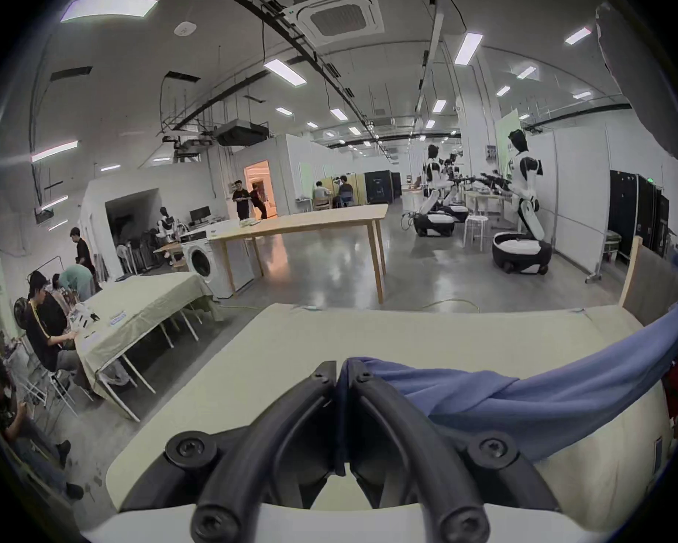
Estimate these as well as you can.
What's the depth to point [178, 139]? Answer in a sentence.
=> The estimated depth of point [178, 139] from the camera is 438.5 centimeters.
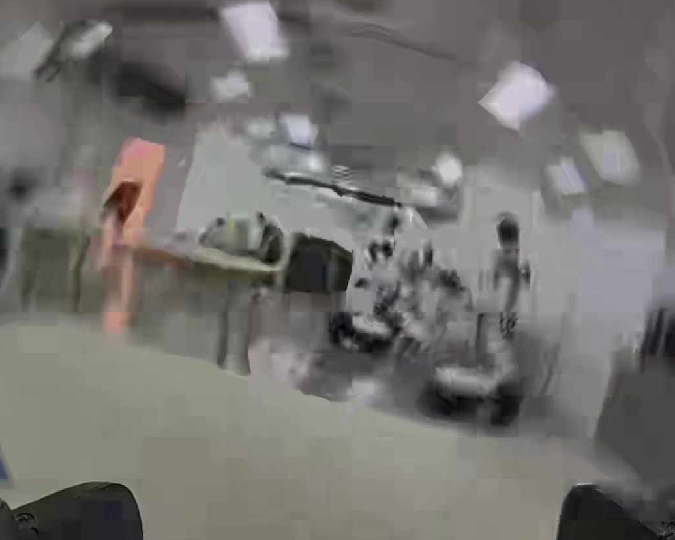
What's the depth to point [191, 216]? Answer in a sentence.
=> The estimated depth of point [191, 216] from the camera is 673.5 centimeters.
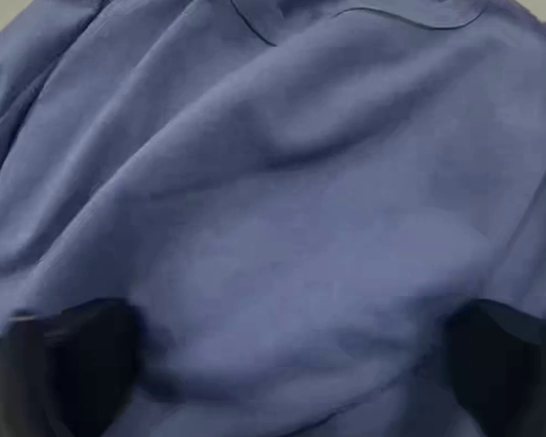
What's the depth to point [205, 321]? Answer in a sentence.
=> The estimated depth of point [205, 321] from the camera is 13.9 centimeters.
